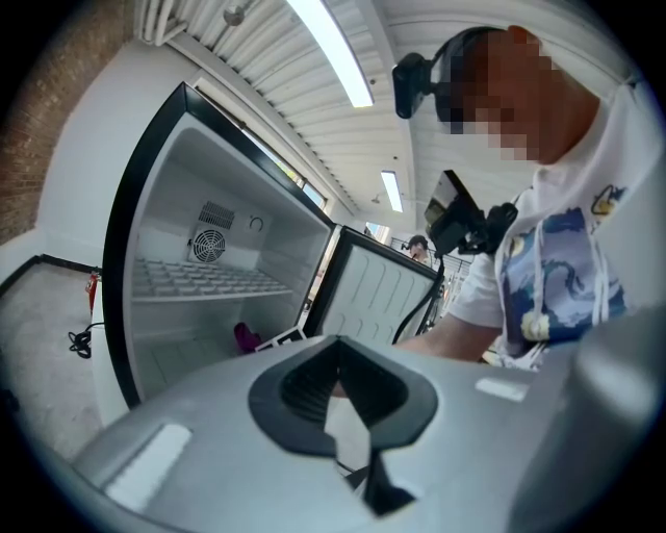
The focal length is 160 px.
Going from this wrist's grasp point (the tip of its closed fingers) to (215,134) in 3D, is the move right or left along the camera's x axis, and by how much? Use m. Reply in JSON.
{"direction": "left", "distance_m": 0.121}

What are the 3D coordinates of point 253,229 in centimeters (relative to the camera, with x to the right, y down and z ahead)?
(-23.3, -9.3, 41.5)

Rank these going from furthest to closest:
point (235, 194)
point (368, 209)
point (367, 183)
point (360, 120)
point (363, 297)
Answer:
point (368, 209), point (367, 183), point (360, 120), point (363, 297), point (235, 194)

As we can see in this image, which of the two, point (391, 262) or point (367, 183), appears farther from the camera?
point (367, 183)

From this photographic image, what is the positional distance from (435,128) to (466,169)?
0.722 meters

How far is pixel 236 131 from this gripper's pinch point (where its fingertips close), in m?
0.216

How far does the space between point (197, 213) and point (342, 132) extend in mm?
2379

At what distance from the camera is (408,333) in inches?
18.48

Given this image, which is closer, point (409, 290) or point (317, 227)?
point (317, 227)

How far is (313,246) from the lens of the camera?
16.26 inches

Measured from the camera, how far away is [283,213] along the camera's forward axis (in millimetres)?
367

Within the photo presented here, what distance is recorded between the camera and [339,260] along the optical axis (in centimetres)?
39.2

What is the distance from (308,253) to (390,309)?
297 millimetres

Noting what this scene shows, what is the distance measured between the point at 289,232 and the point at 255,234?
10.4 cm

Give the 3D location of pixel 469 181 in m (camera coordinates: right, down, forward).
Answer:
(1.879, -1.120, 1.643)

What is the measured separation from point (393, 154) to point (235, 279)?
2.485 metres

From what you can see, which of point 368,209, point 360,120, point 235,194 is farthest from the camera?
point 368,209

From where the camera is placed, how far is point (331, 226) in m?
0.393

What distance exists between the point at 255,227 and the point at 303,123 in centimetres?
245.7

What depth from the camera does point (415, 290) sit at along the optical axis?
464 mm

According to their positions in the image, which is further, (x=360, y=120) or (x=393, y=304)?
(x=360, y=120)

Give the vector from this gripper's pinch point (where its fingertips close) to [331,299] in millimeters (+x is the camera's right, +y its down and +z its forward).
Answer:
(-17, 42, 283)

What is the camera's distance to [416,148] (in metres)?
1.582

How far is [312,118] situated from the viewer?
171.9 centimetres

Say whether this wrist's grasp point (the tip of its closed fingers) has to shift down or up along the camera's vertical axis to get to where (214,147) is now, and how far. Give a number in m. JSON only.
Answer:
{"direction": "up", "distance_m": 0.171}

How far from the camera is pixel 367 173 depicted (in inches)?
104.37

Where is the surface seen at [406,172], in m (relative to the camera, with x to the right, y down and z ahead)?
(1.130, -1.420, 2.163)
